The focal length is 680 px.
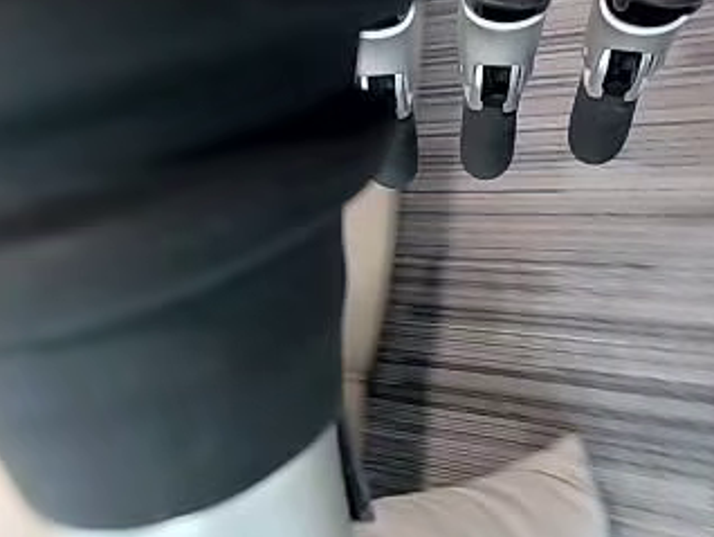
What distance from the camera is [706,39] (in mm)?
537

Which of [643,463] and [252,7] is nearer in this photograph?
[252,7]

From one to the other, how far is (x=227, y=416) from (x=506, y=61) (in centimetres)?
12.5

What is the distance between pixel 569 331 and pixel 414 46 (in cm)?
48.5

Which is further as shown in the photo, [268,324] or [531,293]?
[531,293]

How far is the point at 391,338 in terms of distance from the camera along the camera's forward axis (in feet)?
2.251

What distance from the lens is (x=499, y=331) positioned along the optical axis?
0.621 meters

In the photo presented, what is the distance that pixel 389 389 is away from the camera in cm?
68.1

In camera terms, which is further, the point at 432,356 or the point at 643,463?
the point at 432,356

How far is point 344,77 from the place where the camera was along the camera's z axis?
0.208 feet

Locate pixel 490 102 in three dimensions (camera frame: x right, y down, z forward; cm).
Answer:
(3.5, -4.4, 17.4)

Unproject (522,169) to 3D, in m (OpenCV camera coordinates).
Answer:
(0.157, -0.093, 0.624)

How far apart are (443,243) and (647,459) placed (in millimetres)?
264

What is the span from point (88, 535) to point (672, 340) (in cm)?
54.9

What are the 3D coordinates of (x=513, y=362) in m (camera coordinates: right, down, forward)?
(0.143, 0.086, 0.611)

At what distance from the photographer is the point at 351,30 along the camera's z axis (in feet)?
0.197

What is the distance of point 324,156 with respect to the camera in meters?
0.060

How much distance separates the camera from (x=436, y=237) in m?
0.668

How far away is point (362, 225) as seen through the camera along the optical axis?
614 mm

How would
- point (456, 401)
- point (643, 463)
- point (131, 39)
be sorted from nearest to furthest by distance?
1. point (131, 39)
2. point (643, 463)
3. point (456, 401)

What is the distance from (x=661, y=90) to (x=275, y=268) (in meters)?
0.585

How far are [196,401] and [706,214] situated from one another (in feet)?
1.830

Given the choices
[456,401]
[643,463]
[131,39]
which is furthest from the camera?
[456,401]
